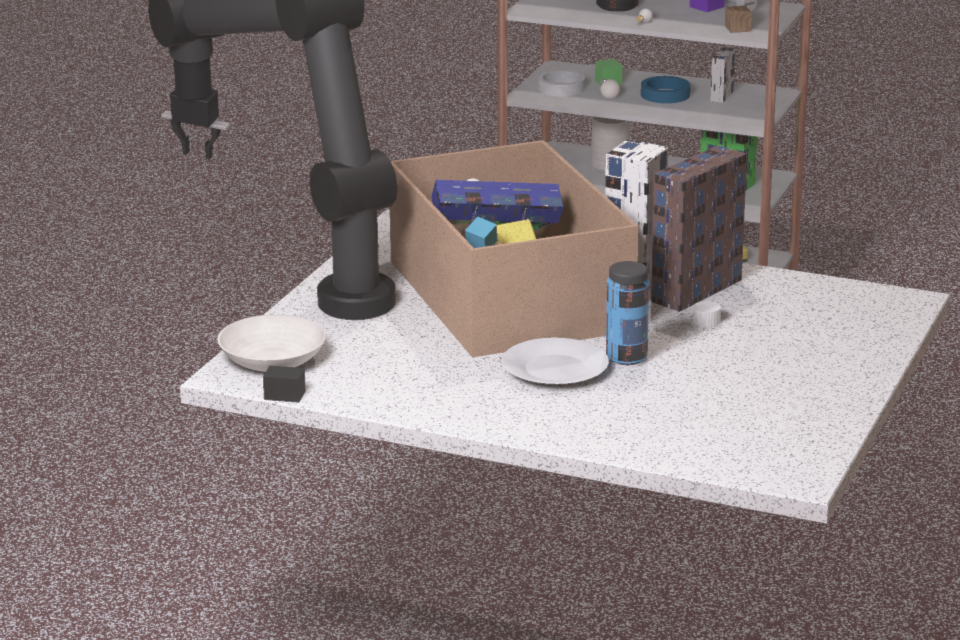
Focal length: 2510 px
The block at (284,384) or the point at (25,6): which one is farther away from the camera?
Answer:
the point at (25,6)
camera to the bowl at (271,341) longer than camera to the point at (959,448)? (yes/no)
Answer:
no
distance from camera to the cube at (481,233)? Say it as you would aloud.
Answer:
three hundred seventy-two centimetres
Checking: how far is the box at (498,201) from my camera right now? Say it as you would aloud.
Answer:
three hundred eighty-one centimetres
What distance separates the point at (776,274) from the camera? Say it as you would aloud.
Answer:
three hundred ninety-three centimetres
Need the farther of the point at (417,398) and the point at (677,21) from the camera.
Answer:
the point at (677,21)
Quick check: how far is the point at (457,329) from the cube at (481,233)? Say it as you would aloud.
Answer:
fifteen centimetres
